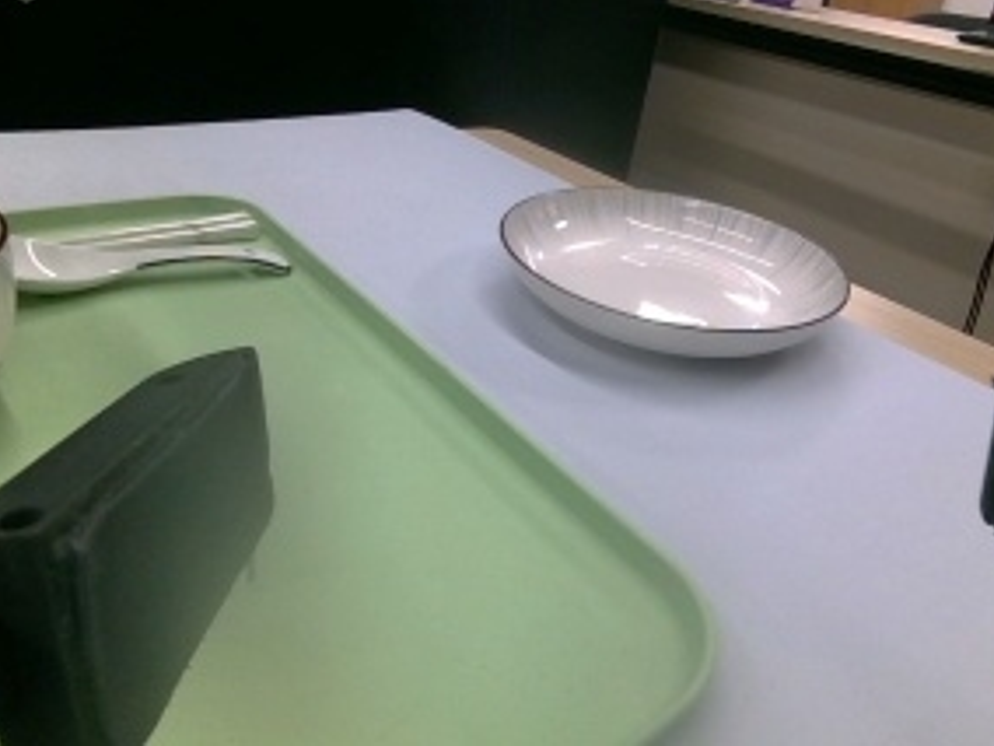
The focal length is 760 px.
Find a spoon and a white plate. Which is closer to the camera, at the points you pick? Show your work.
Spoon: pixel (57, 267), depth ≈ 34.4 cm
White plate: pixel (677, 274), depth ≈ 43.7 cm
Comparison: 34.4 < 43.7
Closer to the camera: spoon
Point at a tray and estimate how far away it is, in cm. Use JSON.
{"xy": [456, 611], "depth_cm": 21.0}
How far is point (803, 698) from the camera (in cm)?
20.1
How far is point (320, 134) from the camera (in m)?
0.619
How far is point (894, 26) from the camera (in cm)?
152.6
